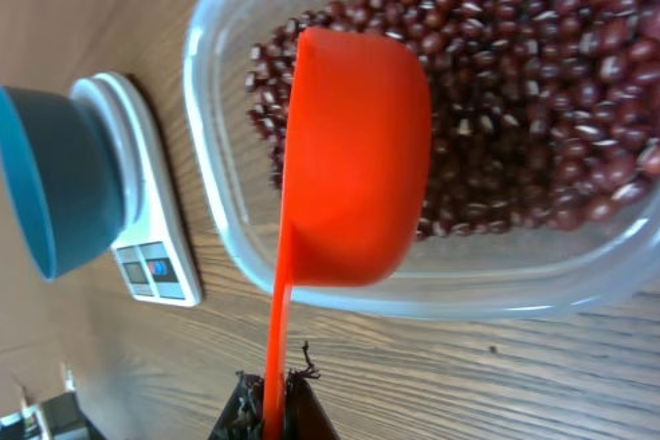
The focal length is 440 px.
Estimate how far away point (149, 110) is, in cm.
37.9
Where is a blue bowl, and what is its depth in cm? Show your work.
Position in the image: (54, 149)
Edge pixels: (35, 92), (88, 260)
Size in the image = √((88 − 35)² + (260 − 92)²) = 176 px
Physical size ≈ 13.8 cm
Distance = focal length × physical size / size in the image = 440 × 13.8 / 176 = 34.5 cm
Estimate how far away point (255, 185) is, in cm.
18.7
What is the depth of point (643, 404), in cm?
14.4
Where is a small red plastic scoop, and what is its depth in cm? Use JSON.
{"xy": [358, 136], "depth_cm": 9.2}
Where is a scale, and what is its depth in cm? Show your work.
Position in the image: (149, 246)
Edge pixels: (102, 73), (166, 304)
Size in the image = √((166 − 102)² + (304 − 73)²) = 240 px
Physical size ≈ 21.6 cm
Distance = focal length × physical size / size in the image = 440 × 21.6 / 240 = 39.6 cm
